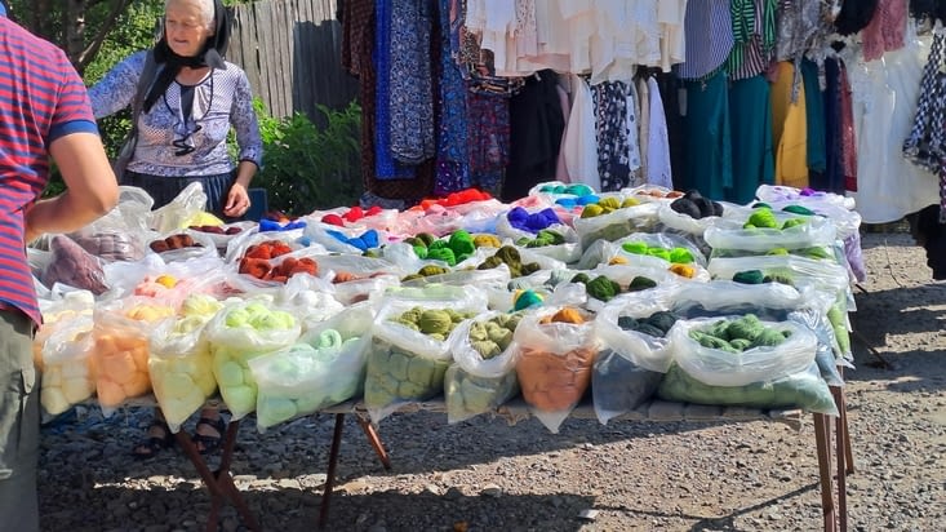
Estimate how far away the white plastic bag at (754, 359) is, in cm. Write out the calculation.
Opposite edges: (670, 350), (817, 350)
True span: about 32.4 cm
Span in pixels = 817 - 670 = 147 px
Focal length: about 1040 px
Distance = focal length * true span / span in pixels = 1040 * 32.4 / 147 = 229.2 cm
